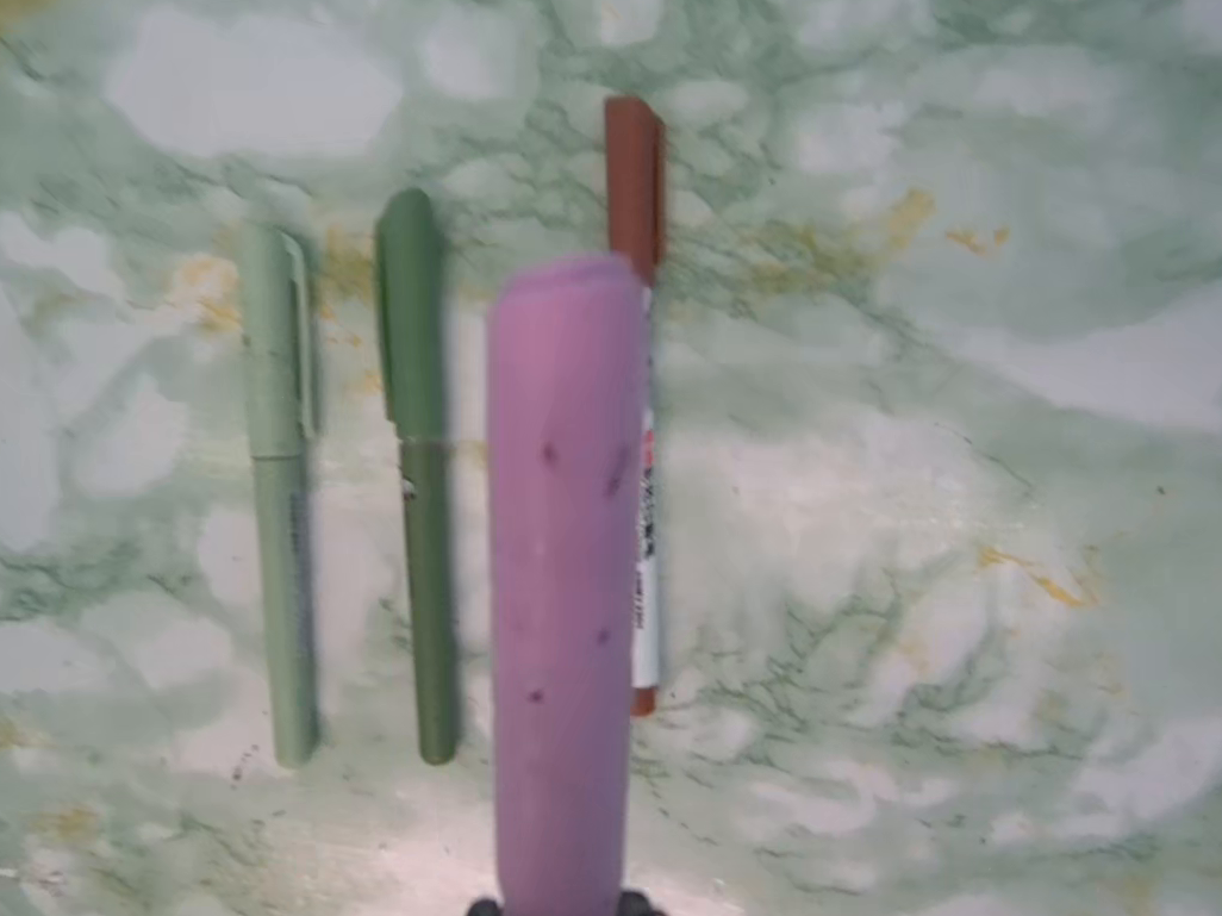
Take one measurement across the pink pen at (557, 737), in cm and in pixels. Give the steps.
Physical size ≈ 1.2 cm
Opposite edges: (496, 737), (628, 737)
Size in pixels = 628 − 496 = 132 px
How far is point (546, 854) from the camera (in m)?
0.07
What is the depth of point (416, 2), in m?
0.20
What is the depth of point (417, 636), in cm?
20.7
